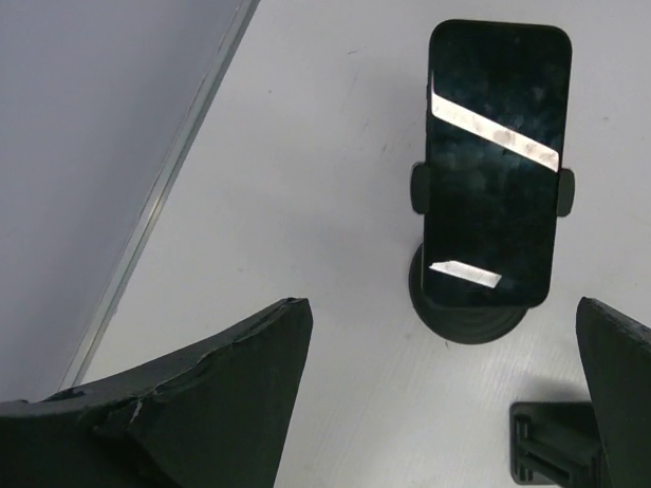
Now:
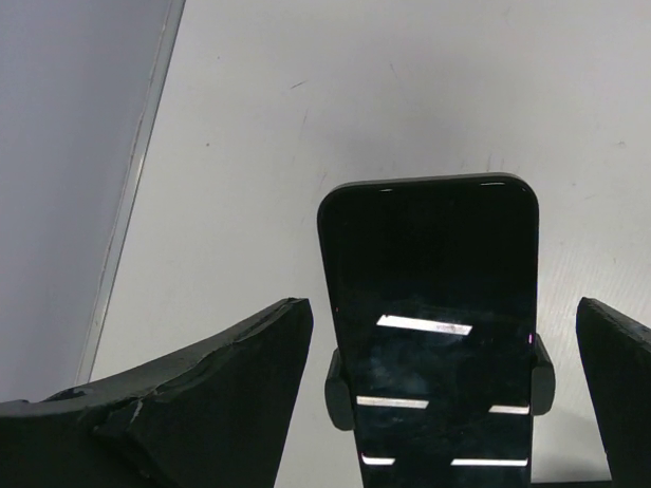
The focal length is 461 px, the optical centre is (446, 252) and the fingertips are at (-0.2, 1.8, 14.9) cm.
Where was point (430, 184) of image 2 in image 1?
[506, 24]
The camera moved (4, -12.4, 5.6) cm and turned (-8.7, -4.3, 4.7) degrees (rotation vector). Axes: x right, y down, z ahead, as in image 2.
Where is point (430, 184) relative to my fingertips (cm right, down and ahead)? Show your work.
Same point in image 1: (506, 24)
Lens distortion: small
Without the rotation = (506, 24) rotated by (8.7, 4.3, -4.7) degrees = (525, -81)
Shift in y = -81 - 184 = -265 px
Pixels from centre = -81 - 252 = -333 px
Depth = (focal length * move down - pixels from centre * move ahead) / shift = (461 * (-12.4) - (-333) * 5.6) / (-265) = (-5716.4 - (-1864.8)) / (-265) = -3851.6 / (-265) = 14.5 cm
Right of the camera = (x - centre x) * depth / focal length = (430 - 446) * 14.5 / 461 = -0.5 cm
Down from the camera = (y - centre y) * depth / focal length = (184 - 252) * 14.5 / 461 = -2.1 cm
From the fingertips = (right, down, depth) - fingertips = (-0.5, -2.1, 14.5) - (-0.2, 1.8, 14.9) = (-0.3, -3.9, -0.4) cm
If I closed now, would that point be between the fingertips? no
